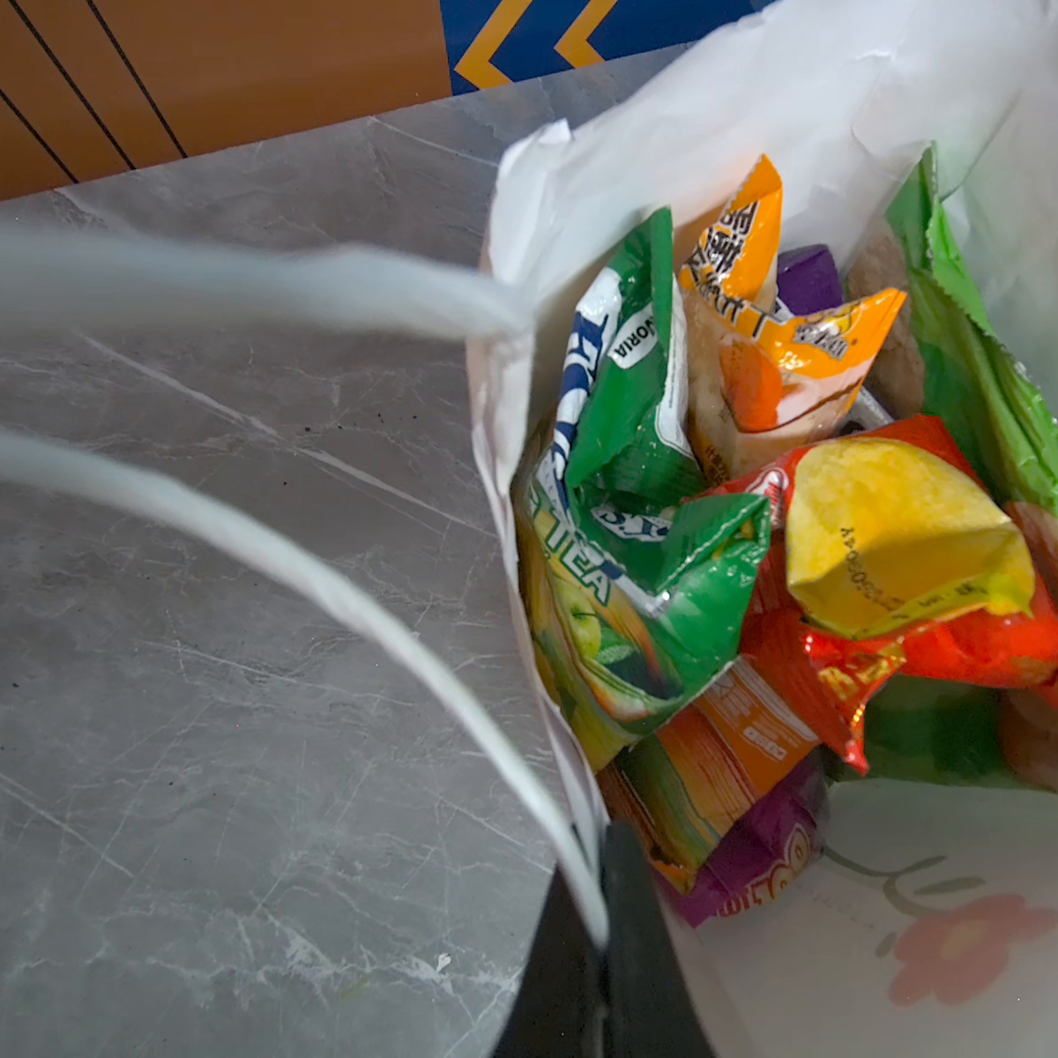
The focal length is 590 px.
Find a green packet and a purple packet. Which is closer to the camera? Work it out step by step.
Green packet: pixel (643, 560), depth ≈ 13.7 cm
Purple packet: pixel (808, 277), depth ≈ 20.7 cm
Compare the depths: 13.7 < 20.7
Closer to the camera: green packet
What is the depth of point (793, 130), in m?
0.17
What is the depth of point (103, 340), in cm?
37.1
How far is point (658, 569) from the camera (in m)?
0.13
